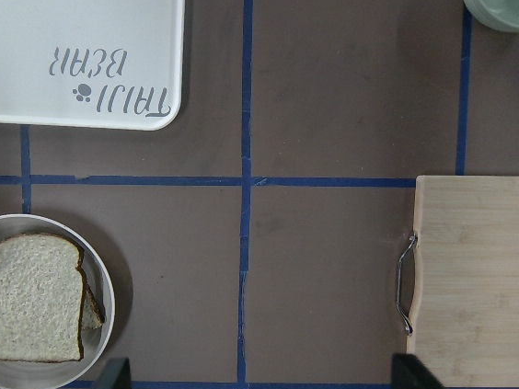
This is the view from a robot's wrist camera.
Measure the sideways offset of the bread at (33, 289) from the jaws. I need it in cm. -> Close to 21.6 cm to the left.
Would a 50 cm advance of the TCP along its approach vector fall short of the bread at (33, 289)? (Y/N) -> N.
